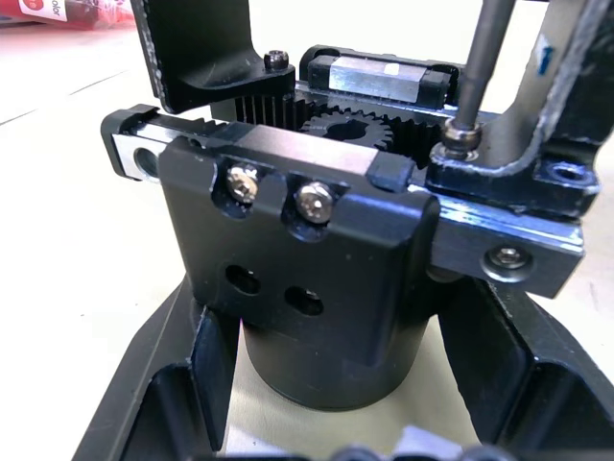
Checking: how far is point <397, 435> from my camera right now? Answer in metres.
0.087 metres
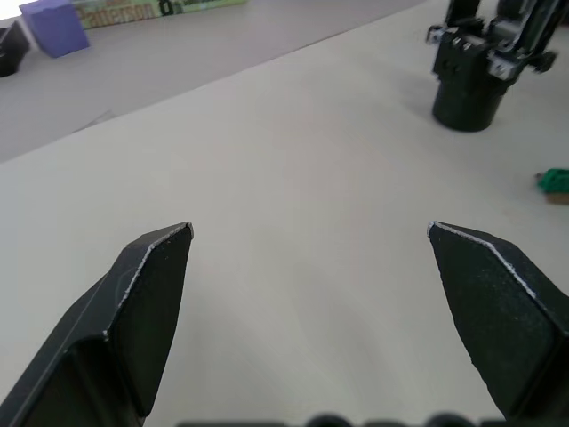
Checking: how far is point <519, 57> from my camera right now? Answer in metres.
0.224 metres
